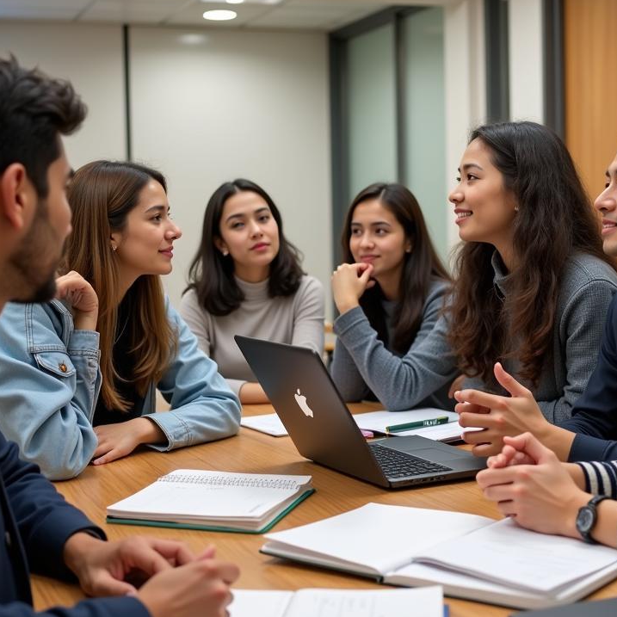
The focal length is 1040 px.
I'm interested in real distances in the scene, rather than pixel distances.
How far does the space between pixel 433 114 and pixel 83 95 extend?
2448 millimetres

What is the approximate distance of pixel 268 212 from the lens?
3627mm

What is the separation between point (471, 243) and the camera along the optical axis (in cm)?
272

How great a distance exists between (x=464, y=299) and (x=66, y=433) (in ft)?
3.85

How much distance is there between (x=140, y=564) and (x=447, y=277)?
6.96 ft

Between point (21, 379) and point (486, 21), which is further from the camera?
point (486, 21)

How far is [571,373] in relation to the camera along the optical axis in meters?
2.33

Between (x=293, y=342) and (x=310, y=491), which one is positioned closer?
(x=310, y=491)

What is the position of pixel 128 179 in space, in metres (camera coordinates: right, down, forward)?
(-0.42, -0.30, 2.46)

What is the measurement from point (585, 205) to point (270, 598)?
5.30ft

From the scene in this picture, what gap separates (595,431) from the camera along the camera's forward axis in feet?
6.79

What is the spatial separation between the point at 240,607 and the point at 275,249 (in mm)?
2438

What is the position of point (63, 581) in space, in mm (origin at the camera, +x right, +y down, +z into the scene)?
(-325, 362, 1399)

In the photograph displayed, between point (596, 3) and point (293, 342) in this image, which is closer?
point (293, 342)

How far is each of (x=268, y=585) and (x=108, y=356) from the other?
113 cm

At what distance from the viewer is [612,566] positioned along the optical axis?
4.21ft

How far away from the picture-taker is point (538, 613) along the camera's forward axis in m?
1.14

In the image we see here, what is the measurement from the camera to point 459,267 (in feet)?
9.02

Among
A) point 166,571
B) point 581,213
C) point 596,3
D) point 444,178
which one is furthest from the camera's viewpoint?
point 444,178

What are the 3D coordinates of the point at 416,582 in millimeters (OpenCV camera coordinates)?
(135, 339, 1287)

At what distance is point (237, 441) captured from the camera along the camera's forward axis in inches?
92.3

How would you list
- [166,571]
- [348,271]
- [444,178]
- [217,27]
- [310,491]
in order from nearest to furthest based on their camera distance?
[166,571]
[310,491]
[348,271]
[444,178]
[217,27]

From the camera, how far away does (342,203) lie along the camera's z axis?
8192 mm
